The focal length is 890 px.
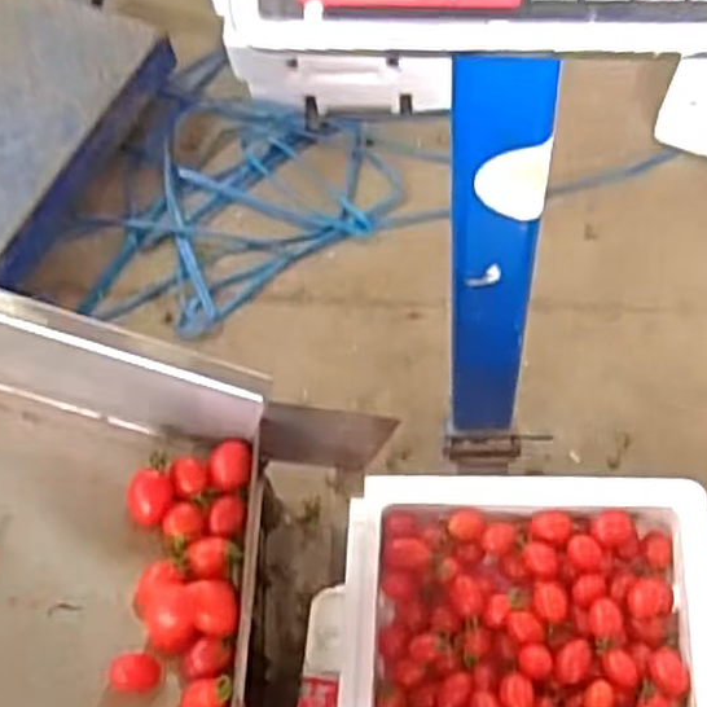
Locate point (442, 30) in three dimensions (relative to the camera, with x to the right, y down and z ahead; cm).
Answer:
(4.1, -13.6, 39.8)

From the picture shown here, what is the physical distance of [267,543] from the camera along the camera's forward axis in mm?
905

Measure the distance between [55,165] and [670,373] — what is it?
0.711 m

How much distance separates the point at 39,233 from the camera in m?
1.039

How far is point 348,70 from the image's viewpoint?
1.114m

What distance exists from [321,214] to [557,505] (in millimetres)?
570

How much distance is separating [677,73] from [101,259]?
737 mm

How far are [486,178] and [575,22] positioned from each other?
15.6cm

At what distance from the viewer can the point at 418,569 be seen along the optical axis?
2.064 feet

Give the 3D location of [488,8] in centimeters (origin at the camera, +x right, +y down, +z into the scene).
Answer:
(6.1, -14.6, 39.5)

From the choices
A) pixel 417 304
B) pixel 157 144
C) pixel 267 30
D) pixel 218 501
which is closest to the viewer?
pixel 267 30

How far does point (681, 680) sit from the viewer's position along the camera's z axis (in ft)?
1.847

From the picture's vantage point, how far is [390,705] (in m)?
0.596

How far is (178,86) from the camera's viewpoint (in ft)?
3.946

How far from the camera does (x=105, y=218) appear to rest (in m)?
1.113

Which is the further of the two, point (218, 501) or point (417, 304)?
point (417, 304)

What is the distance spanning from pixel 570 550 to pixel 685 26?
364mm

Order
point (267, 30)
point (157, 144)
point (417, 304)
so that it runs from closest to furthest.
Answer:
point (267, 30) → point (417, 304) → point (157, 144)

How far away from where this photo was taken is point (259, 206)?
1.114 metres

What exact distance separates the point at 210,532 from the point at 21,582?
0.334ft

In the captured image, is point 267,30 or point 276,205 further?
point 276,205

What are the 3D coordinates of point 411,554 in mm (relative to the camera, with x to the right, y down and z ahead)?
(44, 147, 631)

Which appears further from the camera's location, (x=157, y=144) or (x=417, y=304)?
(x=157, y=144)
